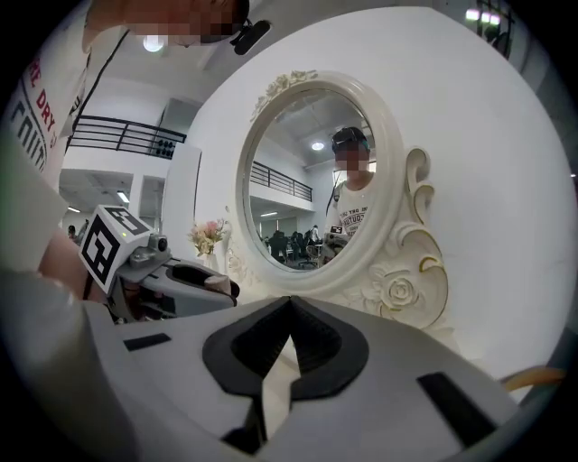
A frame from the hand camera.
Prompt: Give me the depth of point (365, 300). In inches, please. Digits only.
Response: 8.5

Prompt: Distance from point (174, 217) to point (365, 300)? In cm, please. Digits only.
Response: 132.5

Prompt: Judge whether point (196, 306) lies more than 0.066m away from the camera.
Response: yes

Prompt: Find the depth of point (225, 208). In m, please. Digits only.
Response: 0.575

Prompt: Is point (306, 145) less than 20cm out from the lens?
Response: no

